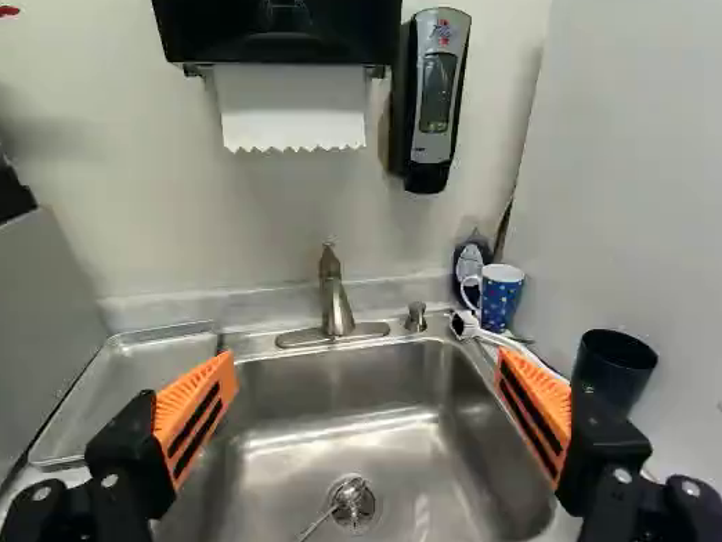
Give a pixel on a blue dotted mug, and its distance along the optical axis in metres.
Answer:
(501, 296), 0.702 metres

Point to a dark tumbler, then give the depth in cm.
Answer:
[613, 369], 42.3 cm

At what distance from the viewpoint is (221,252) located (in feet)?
2.414

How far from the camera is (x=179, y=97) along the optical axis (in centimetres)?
59.0

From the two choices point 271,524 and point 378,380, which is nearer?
point 271,524

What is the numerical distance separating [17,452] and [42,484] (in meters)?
0.559

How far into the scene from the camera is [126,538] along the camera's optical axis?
0.279 ft

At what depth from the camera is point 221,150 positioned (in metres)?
0.642

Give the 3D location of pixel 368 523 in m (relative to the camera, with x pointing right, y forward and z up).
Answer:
(0.014, 0.596, -0.471)

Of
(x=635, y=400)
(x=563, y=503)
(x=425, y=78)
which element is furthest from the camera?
(x=425, y=78)

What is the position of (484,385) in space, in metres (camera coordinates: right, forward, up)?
(0.238, 0.624, -0.220)

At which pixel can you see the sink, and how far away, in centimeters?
(371, 421), 76.3 centimeters

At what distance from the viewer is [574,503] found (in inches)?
4.37

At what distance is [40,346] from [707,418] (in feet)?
3.100

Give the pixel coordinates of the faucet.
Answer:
(334, 299)

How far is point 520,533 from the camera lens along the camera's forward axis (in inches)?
19.69

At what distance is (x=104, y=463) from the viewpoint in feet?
0.327

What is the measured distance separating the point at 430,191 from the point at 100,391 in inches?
28.68

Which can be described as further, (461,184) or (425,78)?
(461,184)

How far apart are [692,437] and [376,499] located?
1.682 feet

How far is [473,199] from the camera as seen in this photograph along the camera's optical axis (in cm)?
79.4
